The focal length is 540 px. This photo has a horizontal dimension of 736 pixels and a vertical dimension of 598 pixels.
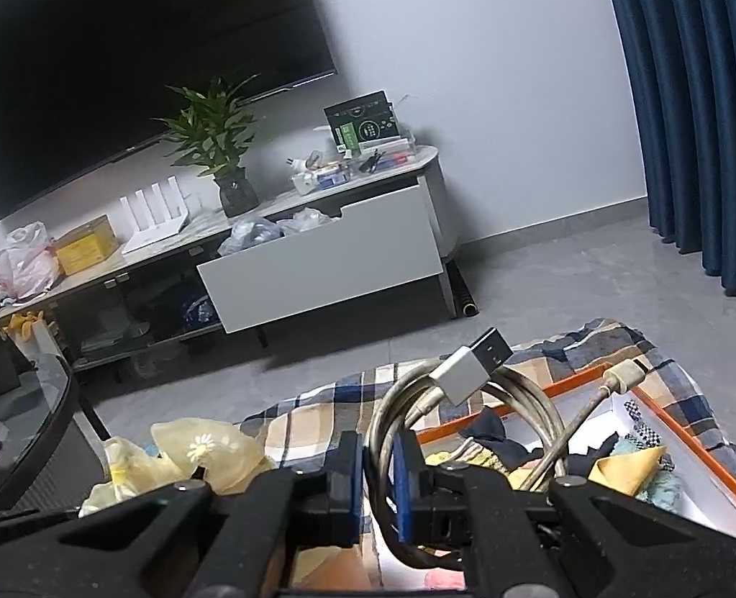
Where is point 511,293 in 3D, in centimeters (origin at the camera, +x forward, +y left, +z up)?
(153.6, -42.1, 1.6)

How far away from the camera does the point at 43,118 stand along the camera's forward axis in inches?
60.72

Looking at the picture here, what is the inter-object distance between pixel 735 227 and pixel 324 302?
105.0 cm

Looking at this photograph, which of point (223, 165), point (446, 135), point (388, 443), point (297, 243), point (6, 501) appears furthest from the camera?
point (446, 135)

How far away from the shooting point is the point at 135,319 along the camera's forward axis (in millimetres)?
1598

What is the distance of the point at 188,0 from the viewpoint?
1.410 metres

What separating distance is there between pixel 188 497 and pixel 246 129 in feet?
5.045

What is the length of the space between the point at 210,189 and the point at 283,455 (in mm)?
1345

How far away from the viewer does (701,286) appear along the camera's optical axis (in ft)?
4.033

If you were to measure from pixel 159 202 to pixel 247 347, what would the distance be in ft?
1.865

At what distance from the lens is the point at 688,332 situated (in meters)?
1.094

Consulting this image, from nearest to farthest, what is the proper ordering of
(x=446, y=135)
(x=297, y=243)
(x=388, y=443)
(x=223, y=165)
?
(x=388, y=443), (x=297, y=243), (x=223, y=165), (x=446, y=135)

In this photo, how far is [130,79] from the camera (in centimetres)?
150.3

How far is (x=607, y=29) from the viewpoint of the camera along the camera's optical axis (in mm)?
1434

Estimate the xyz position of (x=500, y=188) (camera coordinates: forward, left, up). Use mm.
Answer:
(1715, -437, 366)

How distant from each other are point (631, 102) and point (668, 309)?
766 millimetres

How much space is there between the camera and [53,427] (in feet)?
2.096

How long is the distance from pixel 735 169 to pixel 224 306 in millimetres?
1311

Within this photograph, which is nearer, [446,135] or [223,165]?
[223,165]

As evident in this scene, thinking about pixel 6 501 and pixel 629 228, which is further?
pixel 629 228

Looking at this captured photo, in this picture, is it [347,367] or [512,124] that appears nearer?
[347,367]

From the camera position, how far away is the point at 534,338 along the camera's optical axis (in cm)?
129.5

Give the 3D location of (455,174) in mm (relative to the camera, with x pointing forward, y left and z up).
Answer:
(1696, -281, 405)
